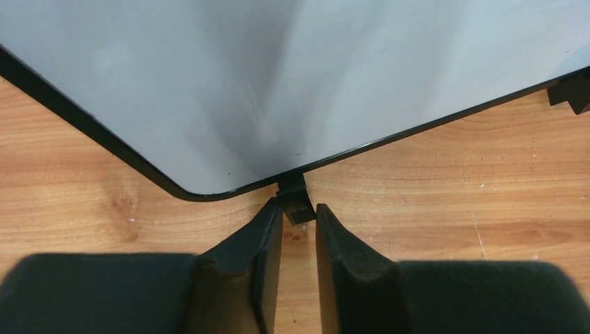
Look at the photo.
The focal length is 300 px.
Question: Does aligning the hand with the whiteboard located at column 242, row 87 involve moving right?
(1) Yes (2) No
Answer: 2

